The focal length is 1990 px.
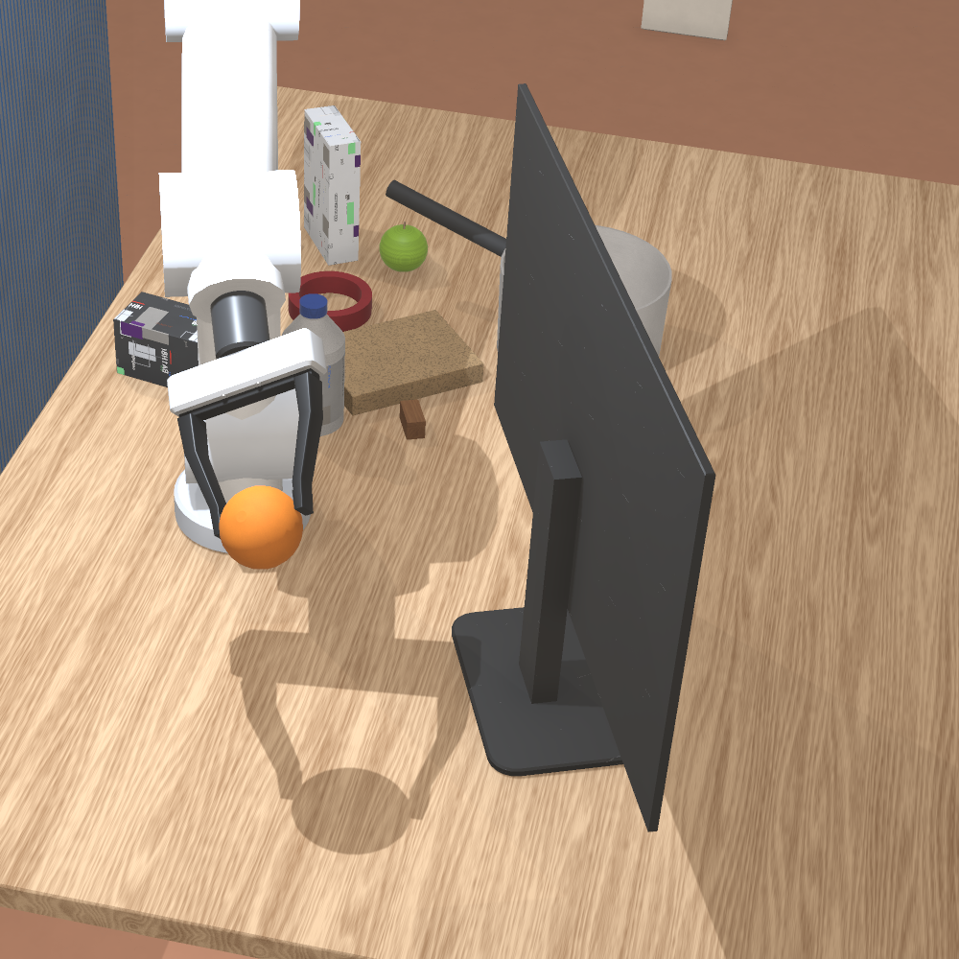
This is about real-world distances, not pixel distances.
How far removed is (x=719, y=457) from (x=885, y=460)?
189 millimetres

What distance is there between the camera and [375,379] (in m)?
2.264

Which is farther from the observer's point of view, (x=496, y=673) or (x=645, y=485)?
(x=496, y=673)

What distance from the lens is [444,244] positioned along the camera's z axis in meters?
2.557

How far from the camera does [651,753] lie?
1.588m

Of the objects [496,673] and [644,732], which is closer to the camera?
[644,732]

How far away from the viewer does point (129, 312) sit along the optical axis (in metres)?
2.259

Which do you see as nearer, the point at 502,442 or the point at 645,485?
the point at 645,485

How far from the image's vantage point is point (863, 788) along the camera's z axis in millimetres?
1840

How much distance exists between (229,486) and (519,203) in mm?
423

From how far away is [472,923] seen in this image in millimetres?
1691

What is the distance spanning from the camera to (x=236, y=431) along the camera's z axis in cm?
198.3

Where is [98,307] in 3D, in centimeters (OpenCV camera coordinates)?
(-58.4, -26.4, 305.2)

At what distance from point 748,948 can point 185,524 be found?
736 millimetres

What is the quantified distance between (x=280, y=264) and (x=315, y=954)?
0.587 meters

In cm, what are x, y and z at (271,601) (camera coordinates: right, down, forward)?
(-20.8, 12.3, 199.8)

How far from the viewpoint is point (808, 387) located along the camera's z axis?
234.8 cm
